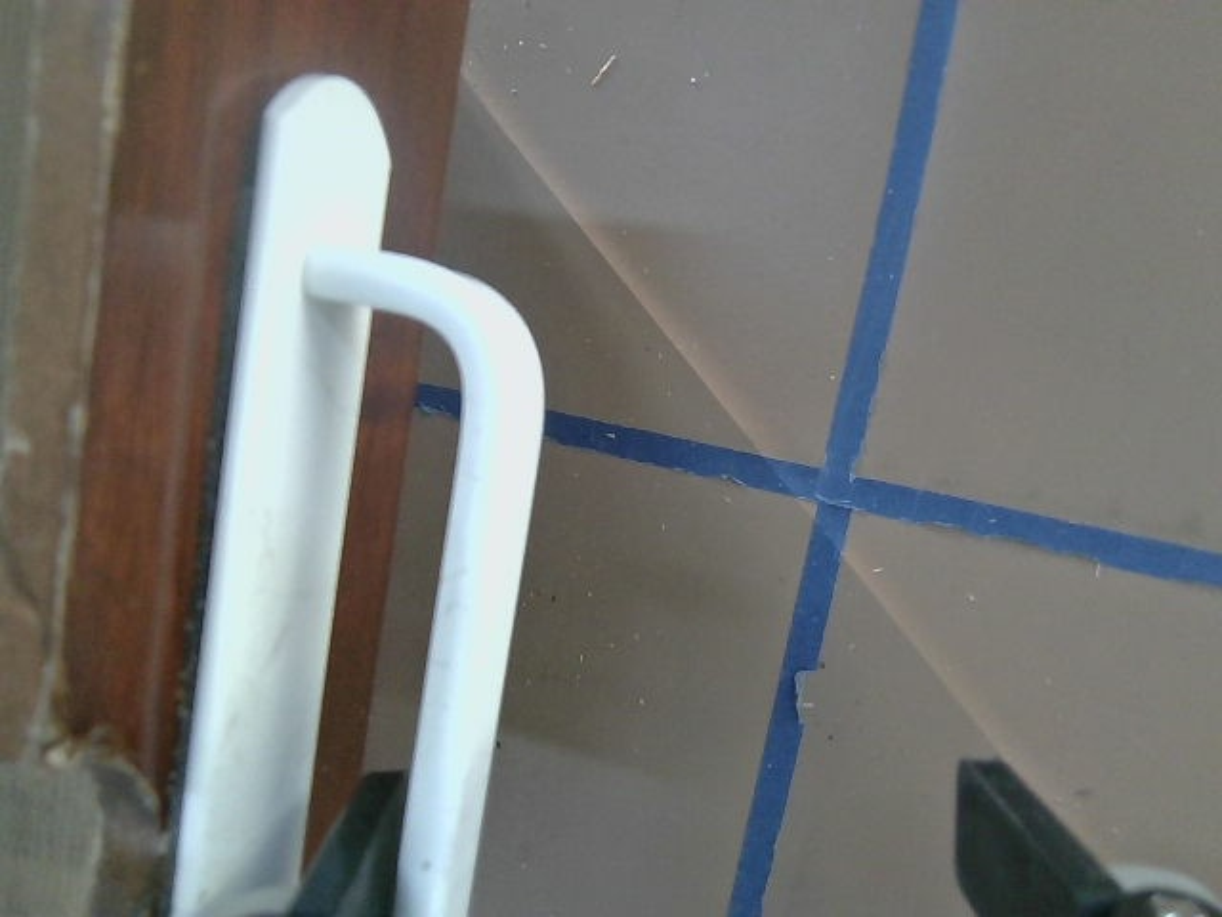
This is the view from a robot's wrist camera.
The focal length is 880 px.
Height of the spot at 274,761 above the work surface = 15.1 cm
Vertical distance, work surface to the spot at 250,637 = 15.7 cm
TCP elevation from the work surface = 10.6 cm
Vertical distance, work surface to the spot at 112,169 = 17.8 cm
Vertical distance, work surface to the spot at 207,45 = 16.8 cm
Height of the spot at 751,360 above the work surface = 0.0 cm
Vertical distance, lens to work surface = 26.1 cm
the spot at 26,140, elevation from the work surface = 18.0 cm
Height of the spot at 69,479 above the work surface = 17.8 cm
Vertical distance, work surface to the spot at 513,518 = 15.6 cm
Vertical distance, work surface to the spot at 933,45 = 0.0 cm
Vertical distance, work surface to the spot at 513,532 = 15.6 cm
